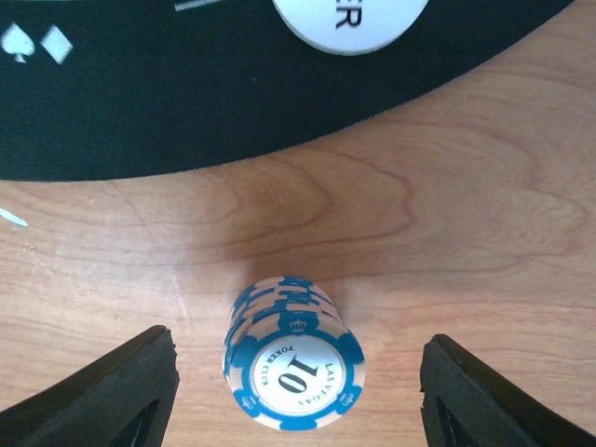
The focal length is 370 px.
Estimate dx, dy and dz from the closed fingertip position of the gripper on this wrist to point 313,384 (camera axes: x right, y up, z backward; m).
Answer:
(0.003, -0.011, -0.005)

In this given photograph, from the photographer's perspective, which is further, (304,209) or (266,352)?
(304,209)

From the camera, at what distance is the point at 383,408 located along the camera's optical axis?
142mm

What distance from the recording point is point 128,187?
0.12 m

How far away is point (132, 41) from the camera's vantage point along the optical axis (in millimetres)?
103

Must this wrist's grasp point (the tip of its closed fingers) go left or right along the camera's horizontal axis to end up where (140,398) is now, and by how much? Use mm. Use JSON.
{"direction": "left", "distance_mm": 33}

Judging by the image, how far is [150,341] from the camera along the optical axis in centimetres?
7.8

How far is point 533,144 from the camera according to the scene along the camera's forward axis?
117mm

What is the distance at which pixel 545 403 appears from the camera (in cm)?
14.4

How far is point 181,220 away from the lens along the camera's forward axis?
0.392ft

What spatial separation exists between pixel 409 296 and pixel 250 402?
0.212 feet

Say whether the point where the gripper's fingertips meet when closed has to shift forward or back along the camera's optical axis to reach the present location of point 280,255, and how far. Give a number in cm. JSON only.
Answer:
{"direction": "forward", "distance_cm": 2.9}

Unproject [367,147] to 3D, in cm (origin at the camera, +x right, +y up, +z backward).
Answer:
(2.2, 2.4, -11.5)

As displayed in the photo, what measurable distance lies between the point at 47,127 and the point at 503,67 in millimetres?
139

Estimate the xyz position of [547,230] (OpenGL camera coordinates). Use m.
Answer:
(0.086, -0.003, -0.125)

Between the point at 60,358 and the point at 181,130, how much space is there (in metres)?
0.10

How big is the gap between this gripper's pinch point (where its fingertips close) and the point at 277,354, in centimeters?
0.7

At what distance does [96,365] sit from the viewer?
66 millimetres

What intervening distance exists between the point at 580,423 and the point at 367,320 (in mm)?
102

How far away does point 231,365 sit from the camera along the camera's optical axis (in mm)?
99

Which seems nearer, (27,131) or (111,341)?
(27,131)

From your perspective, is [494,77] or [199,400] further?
[199,400]

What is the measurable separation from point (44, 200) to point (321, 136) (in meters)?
0.09

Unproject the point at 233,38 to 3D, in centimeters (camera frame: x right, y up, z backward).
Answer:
(-1.9, 5.3, -10.3)
